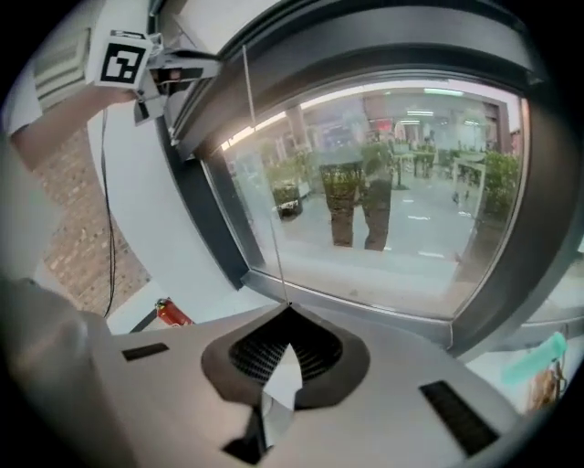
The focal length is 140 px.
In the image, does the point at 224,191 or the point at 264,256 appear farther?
the point at 264,256

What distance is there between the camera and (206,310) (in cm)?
57.0

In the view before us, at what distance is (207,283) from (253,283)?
0.21 m

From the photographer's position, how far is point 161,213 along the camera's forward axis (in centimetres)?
38.7

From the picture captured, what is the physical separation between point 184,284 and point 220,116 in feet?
1.99

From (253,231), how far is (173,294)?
434mm

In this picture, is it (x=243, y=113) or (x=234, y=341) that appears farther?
(x=243, y=113)

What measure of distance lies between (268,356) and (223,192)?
55.3 cm

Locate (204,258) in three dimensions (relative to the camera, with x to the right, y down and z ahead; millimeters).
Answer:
(-368, 102, 540)

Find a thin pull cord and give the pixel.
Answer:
[265, 183]

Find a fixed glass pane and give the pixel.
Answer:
[383, 201]

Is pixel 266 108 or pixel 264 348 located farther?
pixel 266 108

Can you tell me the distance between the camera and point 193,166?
1.376 ft

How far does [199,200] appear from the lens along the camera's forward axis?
464 mm

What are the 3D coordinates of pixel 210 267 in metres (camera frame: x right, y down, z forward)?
(-0.359, 0.147, 0.565)

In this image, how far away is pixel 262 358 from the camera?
71 millimetres

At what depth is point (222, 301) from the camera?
62.6 cm

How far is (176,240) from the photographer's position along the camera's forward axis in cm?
44.3

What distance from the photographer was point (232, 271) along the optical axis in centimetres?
61.4
